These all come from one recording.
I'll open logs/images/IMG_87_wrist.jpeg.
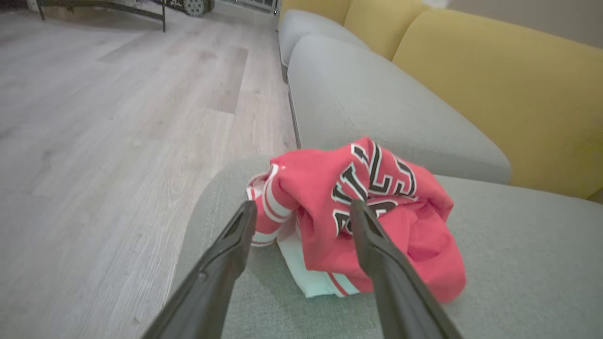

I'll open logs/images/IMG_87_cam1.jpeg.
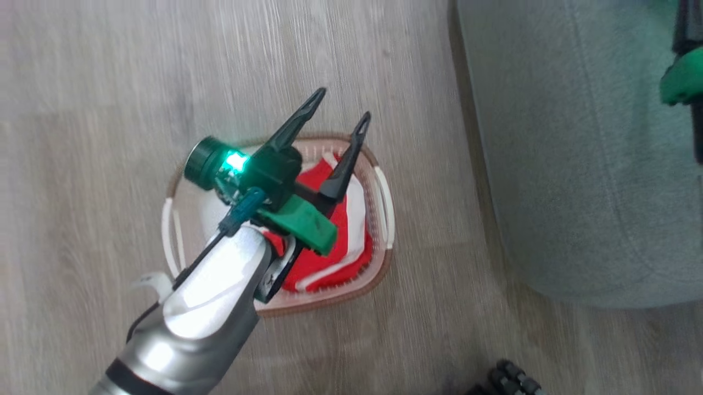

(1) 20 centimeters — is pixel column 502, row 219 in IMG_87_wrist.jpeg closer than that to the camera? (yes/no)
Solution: no
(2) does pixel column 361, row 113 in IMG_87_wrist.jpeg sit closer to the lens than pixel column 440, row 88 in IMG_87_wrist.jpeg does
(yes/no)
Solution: yes
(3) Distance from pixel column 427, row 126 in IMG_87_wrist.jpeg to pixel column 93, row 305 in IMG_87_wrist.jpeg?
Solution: 85.6 centimeters
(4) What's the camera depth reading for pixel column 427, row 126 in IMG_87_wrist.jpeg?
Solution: 63.0 centimeters
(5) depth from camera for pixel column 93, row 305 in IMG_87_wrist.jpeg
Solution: 44.5 centimeters
